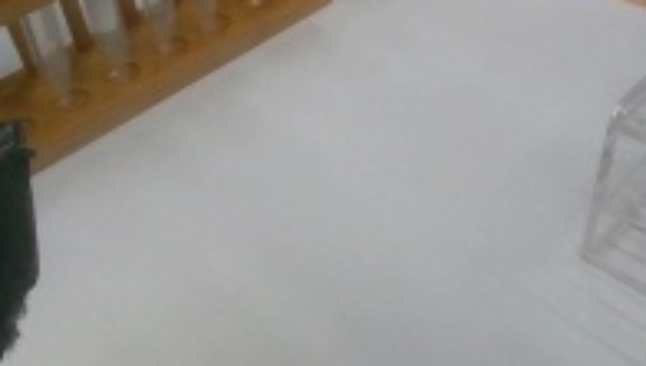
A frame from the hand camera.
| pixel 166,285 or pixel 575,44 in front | Pixel 166,285. |
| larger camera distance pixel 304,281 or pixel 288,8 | Pixel 288,8. |
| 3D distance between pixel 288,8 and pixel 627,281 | 23.2 centimeters. |
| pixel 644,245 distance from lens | 27.7 centimeters. |
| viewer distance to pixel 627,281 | 26.8 centimeters. |
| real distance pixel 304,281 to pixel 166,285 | 5.5 centimeters. |
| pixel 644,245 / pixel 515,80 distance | 11.1 centimeters. |
